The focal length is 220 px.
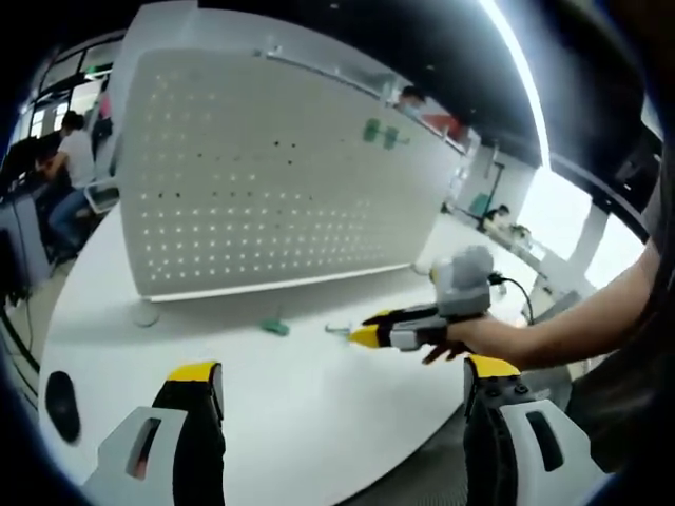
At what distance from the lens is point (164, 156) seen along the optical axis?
0.621ft

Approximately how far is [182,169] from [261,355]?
0.271 metres

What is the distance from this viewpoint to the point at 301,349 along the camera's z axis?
0.310m

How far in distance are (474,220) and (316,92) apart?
2416 millimetres

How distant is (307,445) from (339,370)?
126 millimetres

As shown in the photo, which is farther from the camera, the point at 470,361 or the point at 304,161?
the point at 304,161

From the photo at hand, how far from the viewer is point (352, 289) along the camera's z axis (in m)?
0.484

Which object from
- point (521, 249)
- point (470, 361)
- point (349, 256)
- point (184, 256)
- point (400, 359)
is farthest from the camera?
point (521, 249)

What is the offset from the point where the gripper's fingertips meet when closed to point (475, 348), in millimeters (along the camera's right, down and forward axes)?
(148, 47, 72)

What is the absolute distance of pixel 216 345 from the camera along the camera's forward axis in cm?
26.5

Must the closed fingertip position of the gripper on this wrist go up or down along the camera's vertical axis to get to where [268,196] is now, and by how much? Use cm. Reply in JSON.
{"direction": "up", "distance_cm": 14.1}

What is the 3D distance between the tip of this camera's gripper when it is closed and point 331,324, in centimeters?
26.0

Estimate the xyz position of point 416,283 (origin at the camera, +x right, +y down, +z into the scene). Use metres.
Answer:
(0.208, 0.069, 0.592)

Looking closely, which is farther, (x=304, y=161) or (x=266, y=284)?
(x=266, y=284)

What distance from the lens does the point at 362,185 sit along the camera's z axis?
15.61 inches

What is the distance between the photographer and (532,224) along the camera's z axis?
3.469 metres

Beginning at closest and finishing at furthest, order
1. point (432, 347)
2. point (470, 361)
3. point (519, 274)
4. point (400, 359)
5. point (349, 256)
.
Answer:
point (470, 361) → point (400, 359) → point (432, 347) → point (349, 256) → point (519, 274)

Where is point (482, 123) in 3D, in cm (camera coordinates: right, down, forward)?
(282.9, -267.0, 319.8)

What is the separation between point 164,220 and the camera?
0.762ft

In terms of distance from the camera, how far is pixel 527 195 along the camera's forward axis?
3.476 meters

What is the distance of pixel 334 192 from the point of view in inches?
14.68

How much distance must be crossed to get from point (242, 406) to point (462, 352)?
0.286 m

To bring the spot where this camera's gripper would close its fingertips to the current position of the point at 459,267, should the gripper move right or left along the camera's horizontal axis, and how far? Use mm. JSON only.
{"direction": "right", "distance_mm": 125}

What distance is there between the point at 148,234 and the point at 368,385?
14.96 inches

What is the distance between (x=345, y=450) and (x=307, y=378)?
0.370ft

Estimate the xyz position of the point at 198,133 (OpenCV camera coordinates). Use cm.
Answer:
(-17.3, -15.2, 20.2)

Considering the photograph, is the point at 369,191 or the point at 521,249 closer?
the point at 369,191
